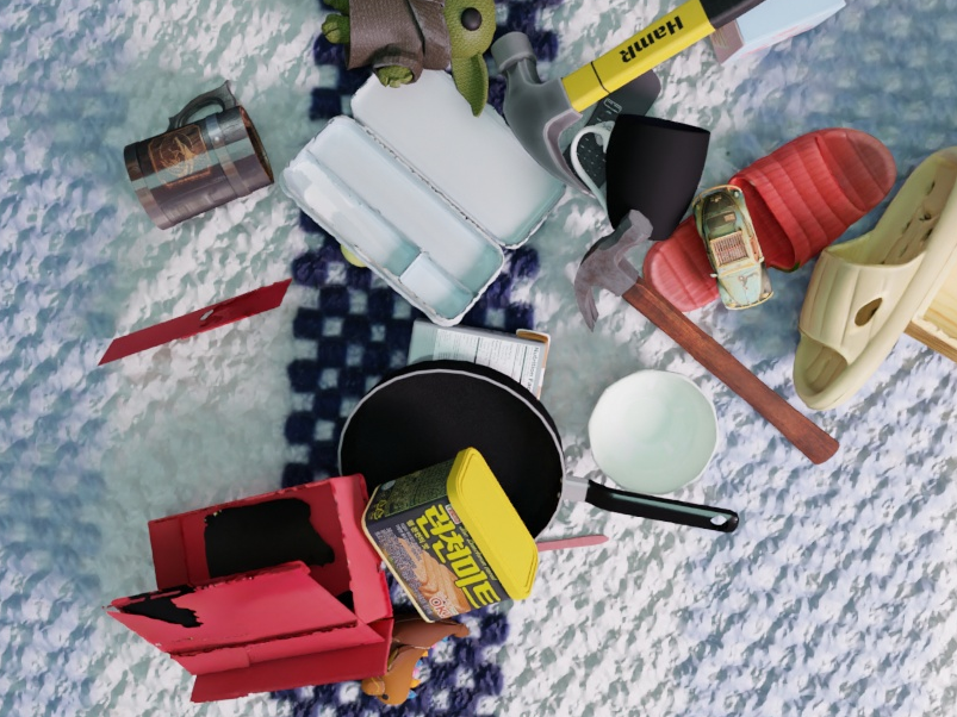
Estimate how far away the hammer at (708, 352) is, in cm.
99.6
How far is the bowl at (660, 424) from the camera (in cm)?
100.1
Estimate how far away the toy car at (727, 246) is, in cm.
95.0
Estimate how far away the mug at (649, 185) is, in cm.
97.4
